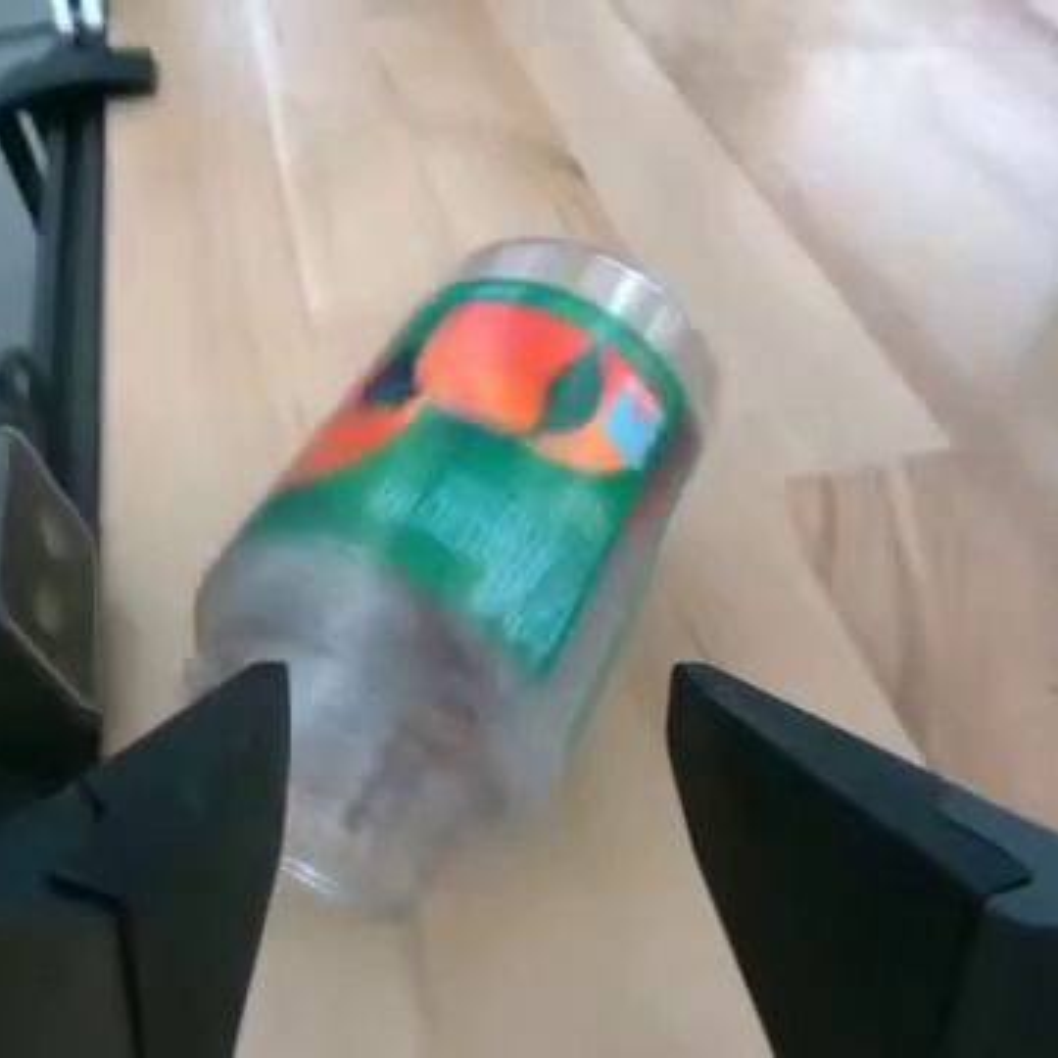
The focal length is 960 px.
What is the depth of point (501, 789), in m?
0.146
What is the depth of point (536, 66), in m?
0.346
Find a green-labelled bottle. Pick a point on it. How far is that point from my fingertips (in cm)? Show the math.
Where the fingertips would meet: pixel (492, 699), depth ≈ 10.9 cm
Green-labelled bottle: pixel (471, 556), depth ≈ 13.7 cm
Forward = object depth - fingertip depth = 13.7 - 10.9 = 2.8 cm
Right of the fingertips ≈ 0.0 cm
Down from the fingertips ≈ -1.6 cm
Straight-line distance = √(forward² + right² + down²) = √(2.8² + 0.0² + (-1.6)²) = 3.2 cm
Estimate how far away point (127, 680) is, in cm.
19.5
